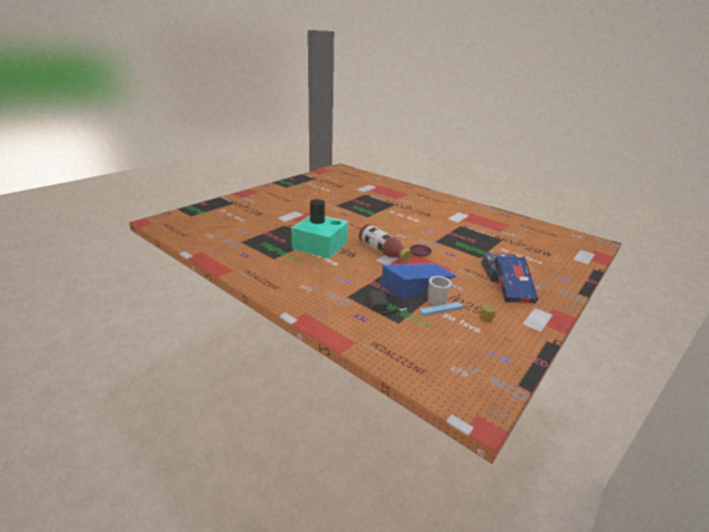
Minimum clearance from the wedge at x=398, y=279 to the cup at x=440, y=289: 21 mm
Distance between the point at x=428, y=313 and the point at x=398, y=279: 98 mm
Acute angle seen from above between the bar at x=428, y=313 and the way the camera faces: 69°
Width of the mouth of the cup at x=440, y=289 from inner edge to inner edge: 39 mm
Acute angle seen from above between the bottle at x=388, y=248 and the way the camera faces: 40°
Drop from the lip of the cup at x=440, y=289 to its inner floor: 46 mm
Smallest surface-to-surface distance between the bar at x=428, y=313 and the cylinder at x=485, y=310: 40 mm
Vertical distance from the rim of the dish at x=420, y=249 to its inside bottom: 9 mm
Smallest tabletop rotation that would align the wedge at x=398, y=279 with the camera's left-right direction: 37°
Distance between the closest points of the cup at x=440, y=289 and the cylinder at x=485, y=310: 74 mm
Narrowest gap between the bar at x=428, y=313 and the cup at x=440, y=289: 8 mm
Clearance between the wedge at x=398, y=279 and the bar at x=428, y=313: 54 mm
